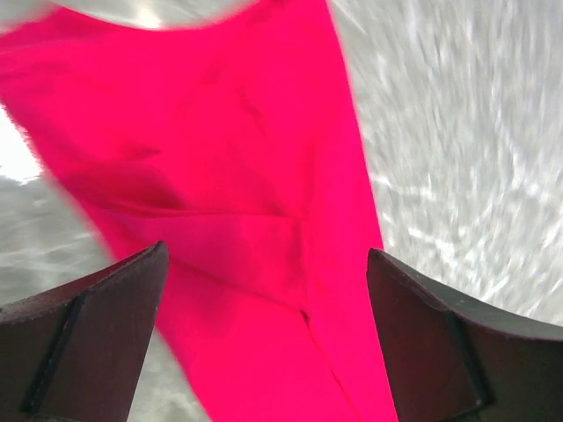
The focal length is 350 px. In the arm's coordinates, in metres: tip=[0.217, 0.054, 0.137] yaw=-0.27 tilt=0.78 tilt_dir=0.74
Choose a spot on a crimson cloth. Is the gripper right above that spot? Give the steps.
Crimson cloth: at (208, 140)
Where the gripper would land: (193, 199)
Error right in the image ≈ 0.013 m
Error up in the image ≈ 0.043 m
Image right, in the arm's axes = (cos(yaw), sin(yaw)) = (cos(-0.27), sin(-0.27)) = (0.964, -0.267)
Image up, in the arm's axes = (-sin(yaw), cos(yaw)) = (0.267, 0.964)
Move = error right · image right + error up · image up = 0.013 · (0.964, -0.267) + 0.043 · (0.267, 0.964) = (0.024, 0.038) m
New position = tip + move = (0.217, 0.054) + (0.024, 0.038) = (0.241, 0.092) m
Length of the move = √(0.024² + 0.038²) = 0.045 m
Lined up (within 0.02 m)? 0.045 ≥ 0.02, so no
